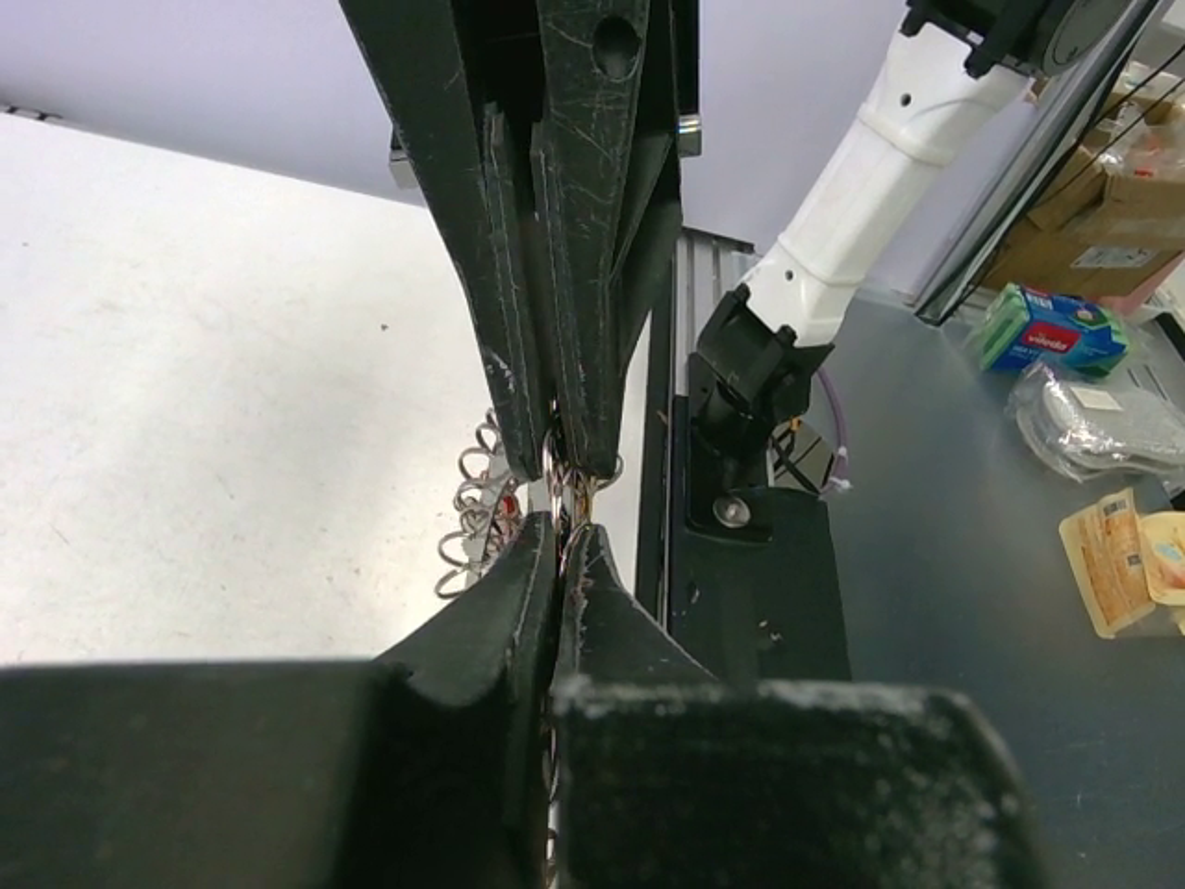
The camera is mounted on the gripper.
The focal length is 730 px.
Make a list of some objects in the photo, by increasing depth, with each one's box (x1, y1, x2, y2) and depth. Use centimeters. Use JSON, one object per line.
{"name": "yellow food packet", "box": [1141, 511, 1185, 606], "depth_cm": 57.9}
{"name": "yellow food packet", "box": [1059, 489, 1155, 639], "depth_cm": 59.1}
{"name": "clear plastic bag", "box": [1009, 361, 1185, 482], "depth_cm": 65.8}
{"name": "brown cardboard box", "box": [1028, 146, 1185, 248], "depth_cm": 80.3}
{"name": "brown cardboard box", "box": [983, 219, 1181, 298], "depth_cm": 87.8}
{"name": "brown cardboard box", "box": [1029, 78, 1179, 126], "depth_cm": 91.7}

